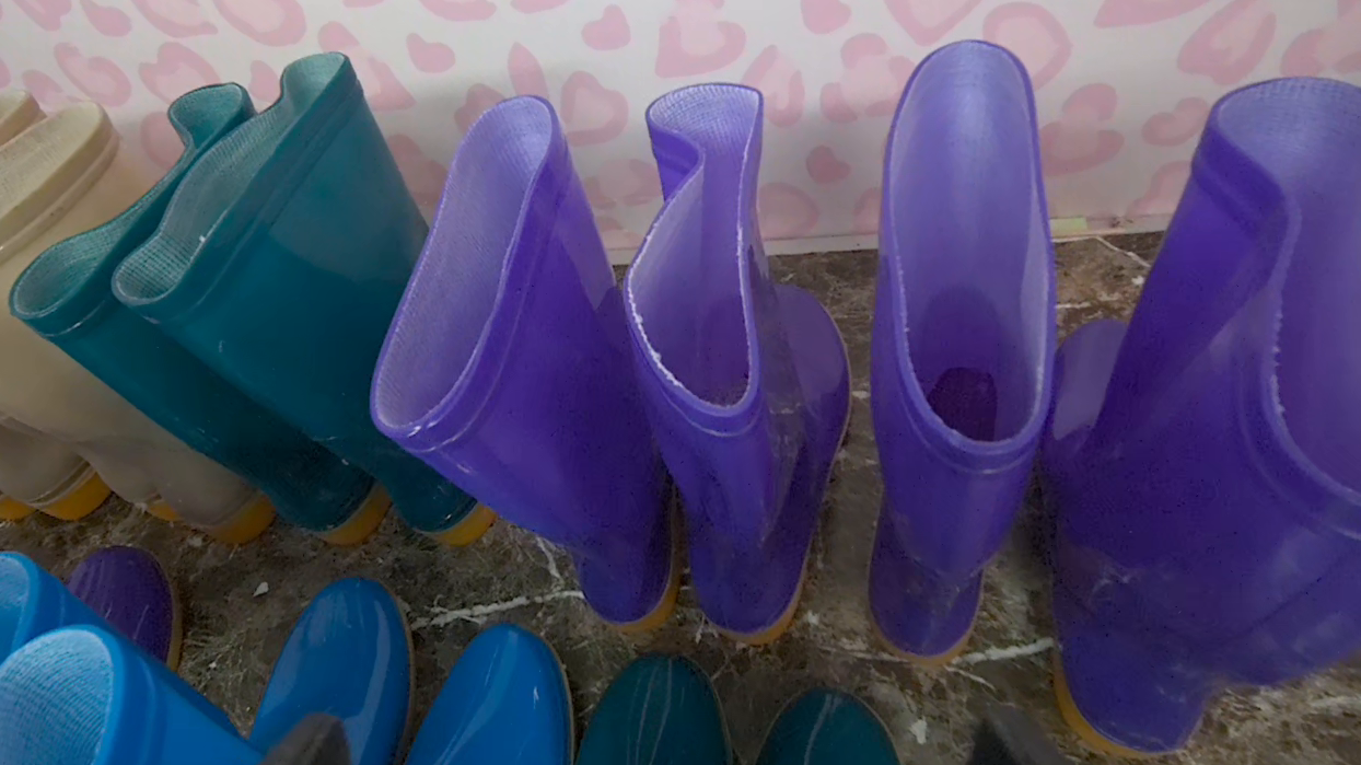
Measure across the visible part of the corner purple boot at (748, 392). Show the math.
Physical span ≈ 26.4 cm
Edge pixels: (665, 95), (802, 585)
Span in the image = √((802 - 665)² + (585 - 95)²) = 509 px
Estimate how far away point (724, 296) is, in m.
0.259
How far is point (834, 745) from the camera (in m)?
0.366
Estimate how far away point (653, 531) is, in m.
0.407
